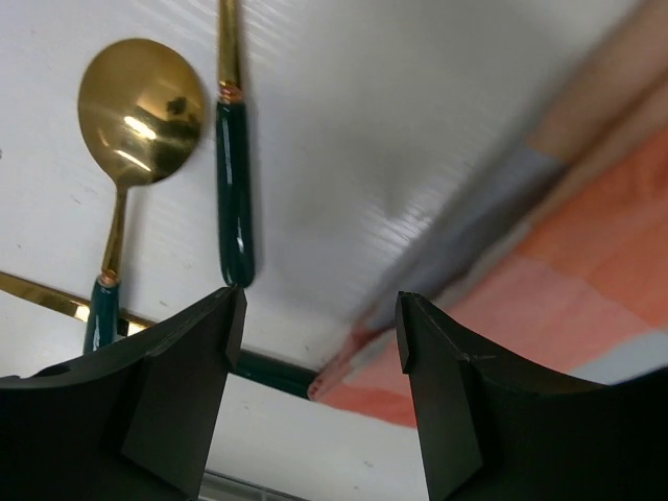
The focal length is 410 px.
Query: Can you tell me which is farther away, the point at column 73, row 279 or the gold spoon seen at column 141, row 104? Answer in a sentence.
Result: The point at column 73, row 279, it's more distant.
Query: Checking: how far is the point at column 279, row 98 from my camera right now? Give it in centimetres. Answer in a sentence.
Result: The depth is 13.8 cm.
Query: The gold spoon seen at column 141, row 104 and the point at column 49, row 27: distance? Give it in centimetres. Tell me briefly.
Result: Estimated: 3.5 cm.
